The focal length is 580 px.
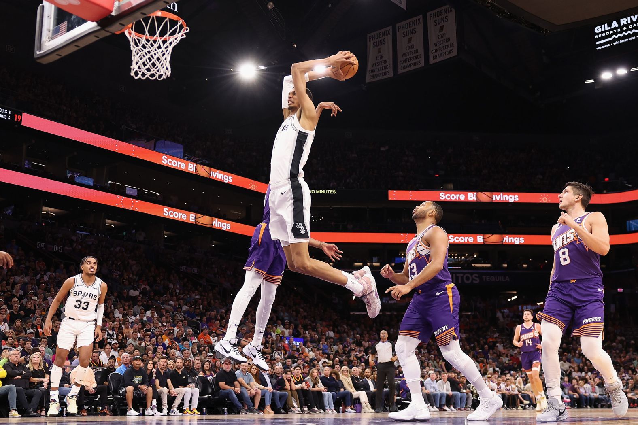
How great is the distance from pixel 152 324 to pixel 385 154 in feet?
73.1

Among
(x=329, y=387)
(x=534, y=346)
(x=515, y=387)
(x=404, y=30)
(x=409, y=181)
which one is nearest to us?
(x=534, y=346)

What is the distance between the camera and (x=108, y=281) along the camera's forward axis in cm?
2184

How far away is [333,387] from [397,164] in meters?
22.3

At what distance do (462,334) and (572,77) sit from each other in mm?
14419

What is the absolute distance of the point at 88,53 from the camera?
3030cm

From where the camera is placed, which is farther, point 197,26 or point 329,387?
point 197,26

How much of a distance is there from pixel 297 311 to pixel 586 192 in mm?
22067

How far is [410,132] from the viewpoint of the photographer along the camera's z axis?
38906 millimetres

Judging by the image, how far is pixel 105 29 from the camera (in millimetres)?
6273

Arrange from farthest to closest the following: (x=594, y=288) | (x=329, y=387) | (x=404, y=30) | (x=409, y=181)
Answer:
1. (x=409, y=181)
2. (x=404, y=30)
3. (x=329, y=387)
4. (x=594, y=288)

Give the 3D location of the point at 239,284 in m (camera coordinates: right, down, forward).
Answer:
(-4.01, 3.64, 29.44)

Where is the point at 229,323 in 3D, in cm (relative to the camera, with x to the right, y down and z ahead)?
(-102, 126, 666)

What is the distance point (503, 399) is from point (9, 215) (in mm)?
20380

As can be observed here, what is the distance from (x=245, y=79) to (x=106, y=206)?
913 centimetres

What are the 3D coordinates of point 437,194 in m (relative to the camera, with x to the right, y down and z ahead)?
(6.78, -1.01, 33.56)

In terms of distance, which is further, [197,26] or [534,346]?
[197,26]

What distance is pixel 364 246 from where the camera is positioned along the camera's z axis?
37.6 metres

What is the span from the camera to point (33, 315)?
15.7 m

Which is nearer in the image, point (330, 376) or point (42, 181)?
point (330, 376)

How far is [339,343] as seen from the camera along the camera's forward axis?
78.4 feet

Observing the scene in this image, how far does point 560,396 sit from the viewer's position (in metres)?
6.24

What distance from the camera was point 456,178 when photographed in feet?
112
